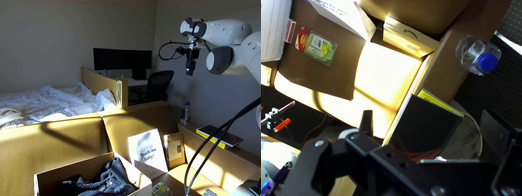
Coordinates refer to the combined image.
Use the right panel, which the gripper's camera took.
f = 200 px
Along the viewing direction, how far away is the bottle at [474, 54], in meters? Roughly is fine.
The depth is 0.37 meters.
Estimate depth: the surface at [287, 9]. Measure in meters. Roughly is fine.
The camera is 0.79 meters from the surface at [287, 9].
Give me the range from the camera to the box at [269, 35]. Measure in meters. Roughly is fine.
Roughly 0.74 meters.
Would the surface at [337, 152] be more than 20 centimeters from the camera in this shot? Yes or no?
no
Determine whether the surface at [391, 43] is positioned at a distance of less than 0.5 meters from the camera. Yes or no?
no
